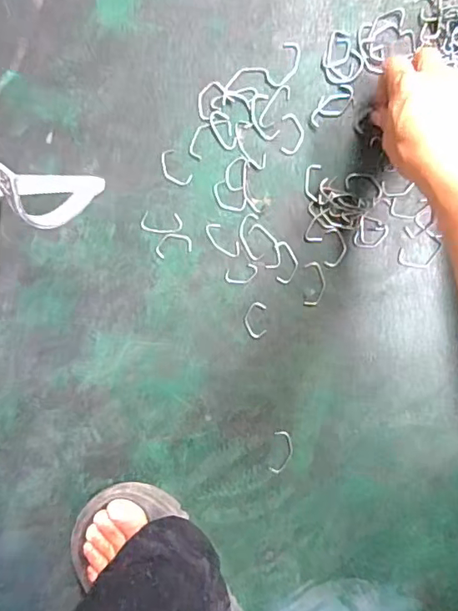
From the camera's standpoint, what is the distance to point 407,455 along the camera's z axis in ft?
1.558

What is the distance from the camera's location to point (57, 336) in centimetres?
46.1

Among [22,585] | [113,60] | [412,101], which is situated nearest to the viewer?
[412,101]

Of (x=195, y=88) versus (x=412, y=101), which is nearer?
(x=412, y=101)

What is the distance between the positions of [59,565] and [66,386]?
0.170 metres

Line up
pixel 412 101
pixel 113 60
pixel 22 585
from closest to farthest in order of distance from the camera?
pixel 412 101
pixel 113 60
pixel 22 585

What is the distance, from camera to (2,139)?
0.438 meters

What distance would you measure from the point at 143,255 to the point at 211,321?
8.2cm

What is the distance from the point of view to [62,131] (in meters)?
0.440

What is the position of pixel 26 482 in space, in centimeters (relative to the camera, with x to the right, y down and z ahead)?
(-18.6, 16.2, 47.5)

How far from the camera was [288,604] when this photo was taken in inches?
19.31

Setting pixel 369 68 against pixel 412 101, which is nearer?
pixel 412 101

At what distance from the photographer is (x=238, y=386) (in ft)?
1.533

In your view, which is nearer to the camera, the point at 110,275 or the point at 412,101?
the point at 412,101

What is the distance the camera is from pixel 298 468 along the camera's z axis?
47.6 centimetres

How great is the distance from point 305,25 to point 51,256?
0.941 ft

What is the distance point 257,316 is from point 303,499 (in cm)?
17.7

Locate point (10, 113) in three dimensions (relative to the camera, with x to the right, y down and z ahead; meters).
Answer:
(-0.182, -0.159, 0.439)

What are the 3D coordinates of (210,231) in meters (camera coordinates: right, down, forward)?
(-0.016, -0.063, 0.449)

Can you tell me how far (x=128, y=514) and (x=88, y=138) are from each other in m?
0.321

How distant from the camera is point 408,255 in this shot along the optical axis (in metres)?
0.450

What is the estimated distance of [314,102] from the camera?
1.430 ft

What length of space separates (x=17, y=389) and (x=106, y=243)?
0.154 meters
